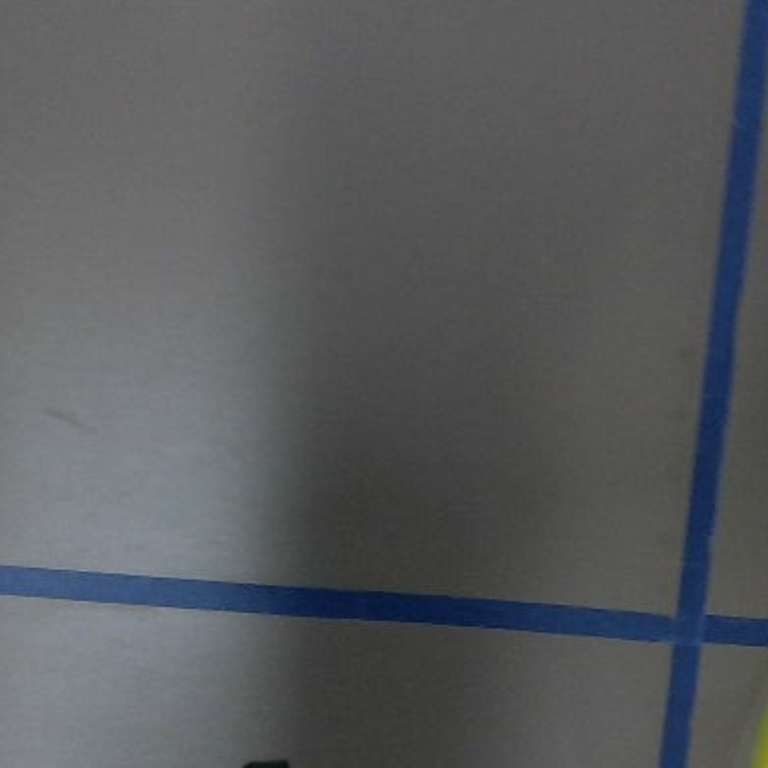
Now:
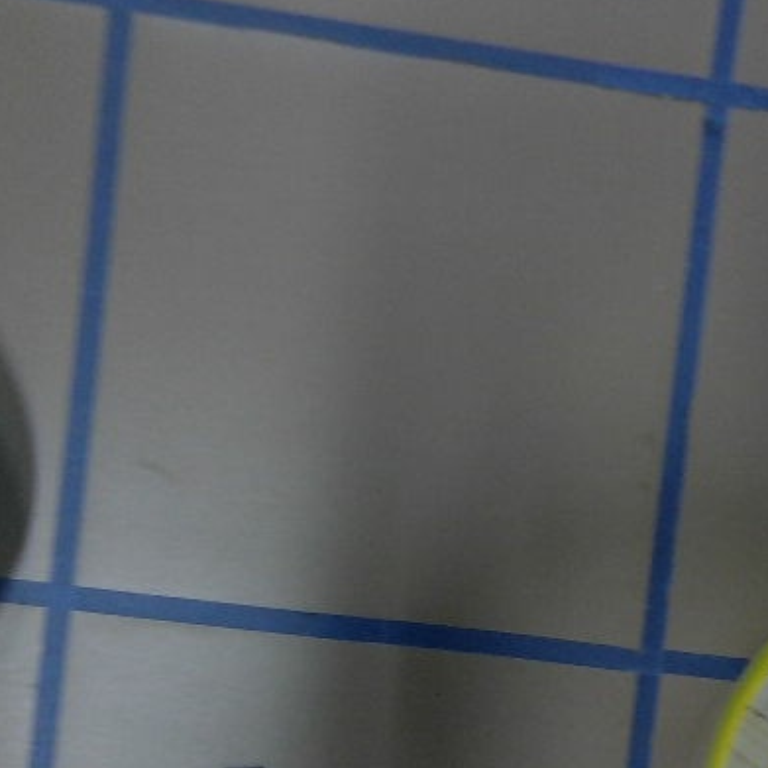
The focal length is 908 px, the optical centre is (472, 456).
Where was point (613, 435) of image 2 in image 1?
[638, 352]
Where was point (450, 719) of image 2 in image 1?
[446, 706]
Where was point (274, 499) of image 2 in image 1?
[214, 449]
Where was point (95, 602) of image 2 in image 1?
[7, 582]
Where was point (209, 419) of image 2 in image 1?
[126, 352]
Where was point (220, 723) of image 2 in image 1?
[169, 719]
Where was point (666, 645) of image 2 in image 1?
[708, 609]
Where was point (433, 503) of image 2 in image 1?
[413, 447]
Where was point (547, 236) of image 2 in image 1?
[546, 95]
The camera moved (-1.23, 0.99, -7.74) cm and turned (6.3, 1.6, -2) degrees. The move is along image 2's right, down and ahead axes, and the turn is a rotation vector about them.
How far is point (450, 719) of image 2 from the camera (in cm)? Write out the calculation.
In image 1: (446, 706)
Lens distortion: small
Without the rotation = (446, 706) rotated by (-6.3, -1.6, 2) degrees = (408, 816)
Shift in y = 816 - 719 = 97 px
Pixels from centre = 816 - 456 = 360 px
Depth = (focal length · move down - pixels from centre · move ahead) / shift = (908 · 0.99 - 360 · (-7.74)) / 97 = (898.92 - (-2786.4)) / 97 = 3685.32 / 97 = 38.0 cm
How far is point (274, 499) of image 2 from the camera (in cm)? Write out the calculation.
In image 1: (214, 449)
Lens distortion: small
Without the rotation = (214, 449) rotated by (-6.3, -1.6, 2) degrees = (184, 540)
Shift in x = 184 - 274 = -90 px
Pixels from centre = 184 - 472 = -288 px
Depth = (focal length · move right - pixels from centre · move ahead) / shift = (908 · (-1.23) - (-288) · (-7.74)) / (-90) = (-1116.84 - 2229.12) / (-90) = -3345.96 / (-90) = 37.2 cm
